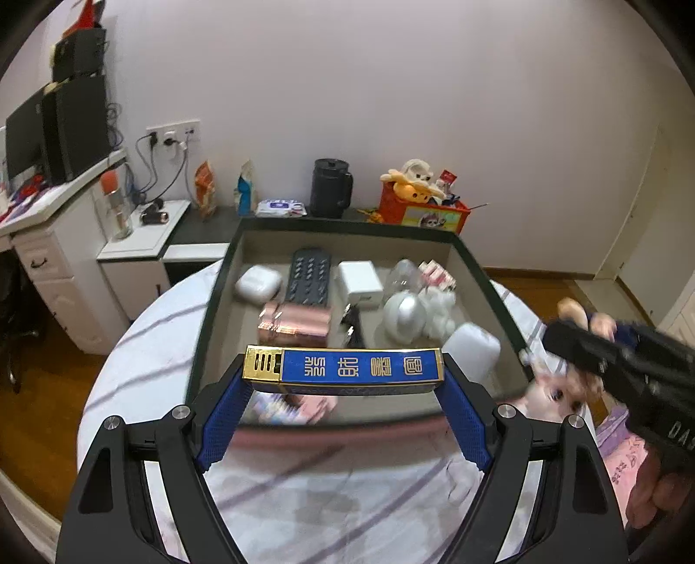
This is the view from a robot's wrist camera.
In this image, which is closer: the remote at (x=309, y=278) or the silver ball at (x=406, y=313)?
silver ball
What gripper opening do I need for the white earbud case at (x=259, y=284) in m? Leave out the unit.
0.041
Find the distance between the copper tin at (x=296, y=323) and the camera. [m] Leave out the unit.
0.190
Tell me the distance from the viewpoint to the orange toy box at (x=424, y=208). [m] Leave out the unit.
0.939
